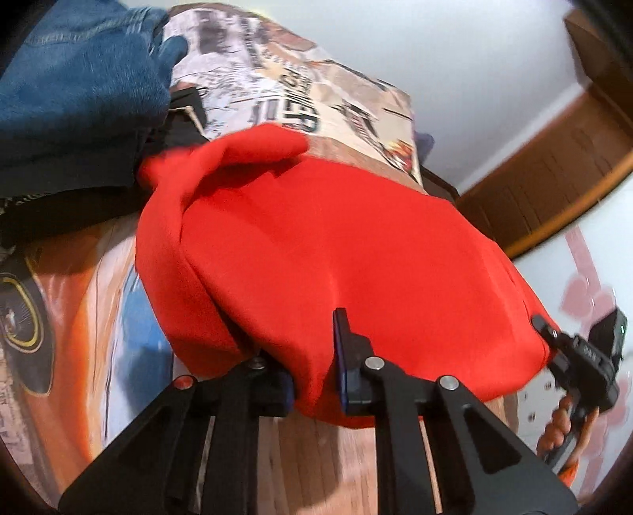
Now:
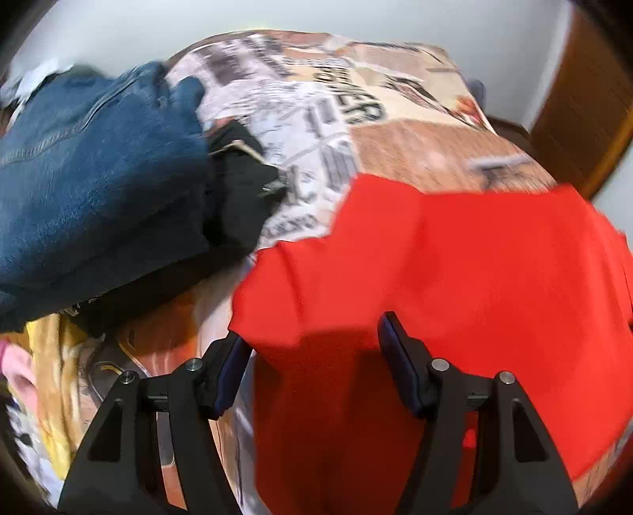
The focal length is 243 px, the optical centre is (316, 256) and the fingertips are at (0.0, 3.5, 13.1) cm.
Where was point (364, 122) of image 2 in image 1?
[296, 130]
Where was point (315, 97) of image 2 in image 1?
[269, 95]
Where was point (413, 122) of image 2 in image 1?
[340, 144]
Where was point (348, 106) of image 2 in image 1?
[291, 112]
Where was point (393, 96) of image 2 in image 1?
[335, 118]
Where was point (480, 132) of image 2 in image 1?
[401, 173]
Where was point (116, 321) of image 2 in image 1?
[29, 235]
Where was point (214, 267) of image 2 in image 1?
[126, 211]
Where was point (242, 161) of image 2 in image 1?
[185, 126]
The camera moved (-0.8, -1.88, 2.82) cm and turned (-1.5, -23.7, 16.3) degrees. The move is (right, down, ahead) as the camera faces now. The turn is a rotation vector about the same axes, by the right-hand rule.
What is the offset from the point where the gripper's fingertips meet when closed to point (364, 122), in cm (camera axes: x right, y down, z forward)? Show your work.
Match in image 1: (296, 130)
Lens distortion: too large to triangulate
Depth: about 20.5 cm
Right of the camera: about 4.5 cm
Down from the camera: about -12.8 cm
Offset = (right, down, depth) - fingertips = (4.5, -12.8, 20.5) - (0.0, 3.5, 13.1) = (4.5, -16.3, 7.4) cm
Between the fingers? no
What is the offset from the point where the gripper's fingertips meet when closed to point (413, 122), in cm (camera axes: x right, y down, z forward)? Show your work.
Match in image 1: (340, 144)
Lens distortion: too large to triangulate
Depth: about 19.9 cm
Right of the camera: about 9.5 cm
Down from the camera: about -13.1 cm
Offset = (right, down, depth) - fingertips = (9.5, -13.1, 19.9) - (0.0, 3.5, 13.1) = (9.5, -16.6, 6.8) cm
Between the fingers? no
